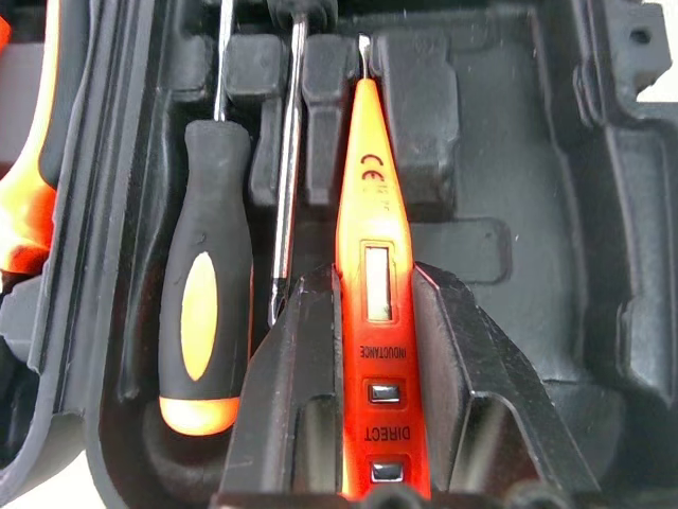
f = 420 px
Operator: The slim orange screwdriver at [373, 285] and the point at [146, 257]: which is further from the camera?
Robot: The point at [146, 257]
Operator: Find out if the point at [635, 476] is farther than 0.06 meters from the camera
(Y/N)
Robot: Y
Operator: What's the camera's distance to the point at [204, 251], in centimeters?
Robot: About 10.9 centimeters
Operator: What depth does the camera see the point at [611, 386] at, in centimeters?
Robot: About 10.5 centimeters
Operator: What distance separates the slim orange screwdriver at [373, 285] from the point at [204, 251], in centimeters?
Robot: About 4.7 centimeters
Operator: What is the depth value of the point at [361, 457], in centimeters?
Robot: About 7.9 centimeters
